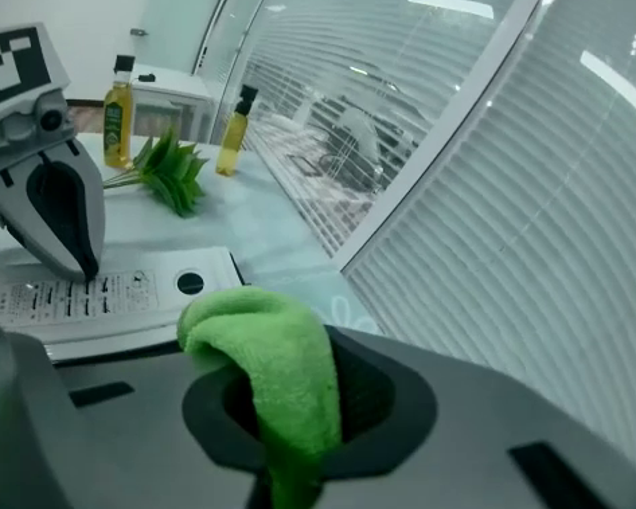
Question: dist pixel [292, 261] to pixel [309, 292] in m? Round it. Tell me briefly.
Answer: Just about 0.07 metres.

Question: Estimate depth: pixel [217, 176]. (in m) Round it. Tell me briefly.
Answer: About 0.41 metres.

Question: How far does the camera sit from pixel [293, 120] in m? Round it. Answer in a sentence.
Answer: Its depth is about 0.50 metres.

